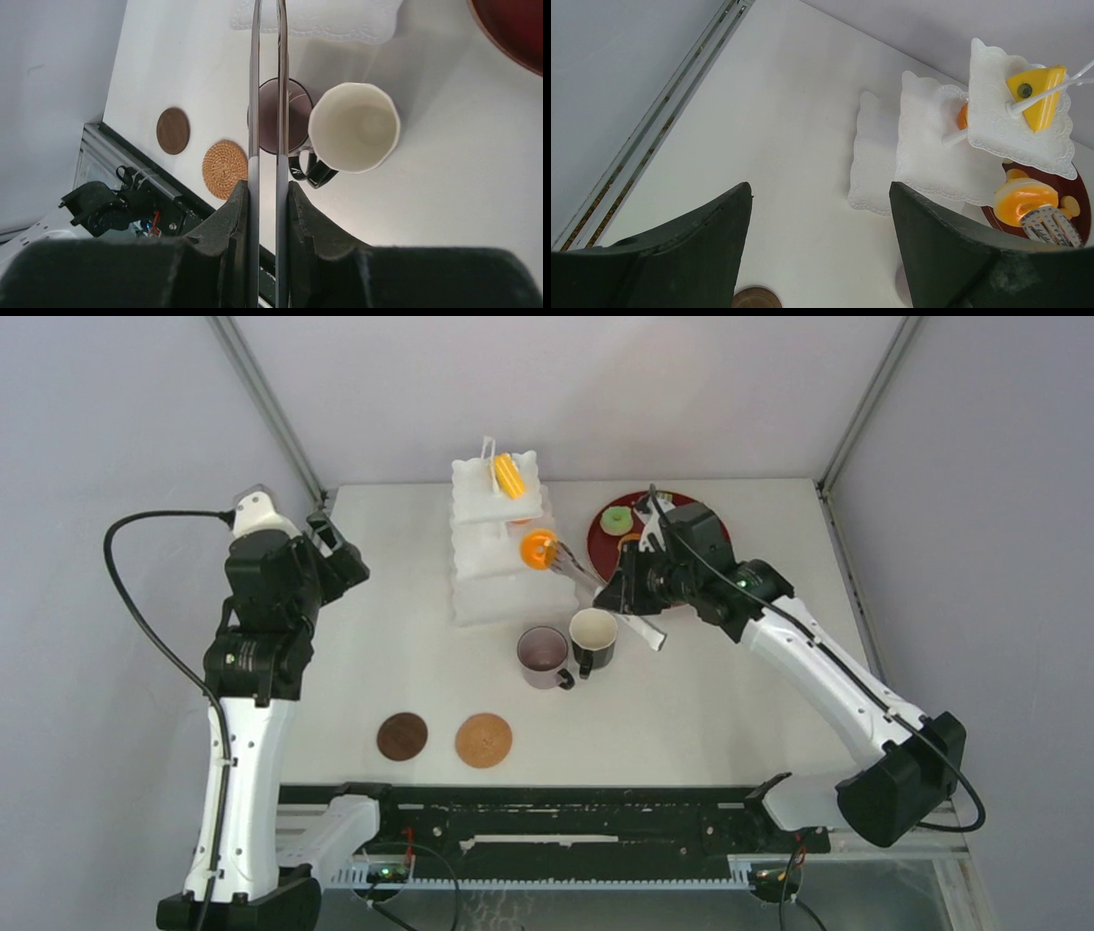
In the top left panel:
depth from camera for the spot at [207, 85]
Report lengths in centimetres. 48.6 cm
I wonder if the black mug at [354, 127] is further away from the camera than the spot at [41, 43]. no
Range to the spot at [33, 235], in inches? 16.1 in
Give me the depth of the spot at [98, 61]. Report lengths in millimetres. 663 mm
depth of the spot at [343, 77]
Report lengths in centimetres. 36.4 cm
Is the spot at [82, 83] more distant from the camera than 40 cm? yes
